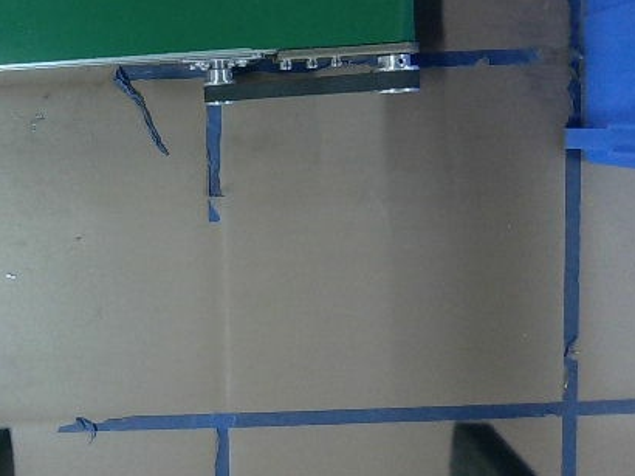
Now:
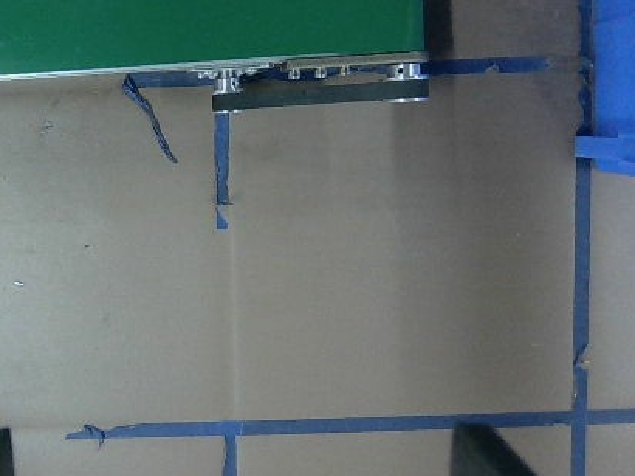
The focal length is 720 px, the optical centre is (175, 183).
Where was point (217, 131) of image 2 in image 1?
[209, 122]
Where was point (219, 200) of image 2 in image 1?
[211, 193]
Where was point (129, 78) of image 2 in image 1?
[121, 70]
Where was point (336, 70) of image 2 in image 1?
[327, 61]
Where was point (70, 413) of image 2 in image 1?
[62, 406]
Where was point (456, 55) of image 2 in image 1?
[446, 47]
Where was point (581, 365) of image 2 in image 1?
[571, 356]
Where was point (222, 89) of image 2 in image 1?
[214, 80]
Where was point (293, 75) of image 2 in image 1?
[284, 66]
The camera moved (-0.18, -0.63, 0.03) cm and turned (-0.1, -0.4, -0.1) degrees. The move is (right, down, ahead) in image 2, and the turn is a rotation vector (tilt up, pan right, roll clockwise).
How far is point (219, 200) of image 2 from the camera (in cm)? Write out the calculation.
Match in image 1: (211, 193)
Lens distortion: small
With the camera's turn undone = (211, 193) rotated by (0.1, 0.4, 0.1) degrees = (216, 192)
Parallax in y = 192 − 200 = -8 px, too small to triangulate
Depth by eye ≈ 48.3 cm
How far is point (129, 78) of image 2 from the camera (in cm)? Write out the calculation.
Match in image 1: (121, 70)
Lens distortion: small
With the camera's turn undone = (121, 70) rotated by (0.1, 0.4, 0.1) degrees = (126, 69)
Parallax in y = 69 − 78 = -9 px, too small to triangulate
Depth by eye ≈ 47.8 cm
